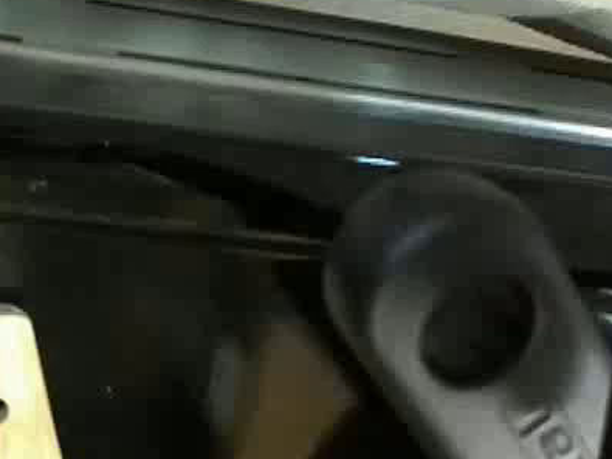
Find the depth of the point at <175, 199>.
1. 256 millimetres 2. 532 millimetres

1

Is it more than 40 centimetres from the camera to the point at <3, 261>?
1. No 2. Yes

1

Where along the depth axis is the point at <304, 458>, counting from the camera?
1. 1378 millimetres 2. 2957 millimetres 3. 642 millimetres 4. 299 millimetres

4

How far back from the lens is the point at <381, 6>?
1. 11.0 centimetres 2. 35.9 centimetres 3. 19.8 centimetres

2

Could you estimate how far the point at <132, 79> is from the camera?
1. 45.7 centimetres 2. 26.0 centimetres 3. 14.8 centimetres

2

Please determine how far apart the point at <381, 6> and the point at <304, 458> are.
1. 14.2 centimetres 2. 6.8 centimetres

1

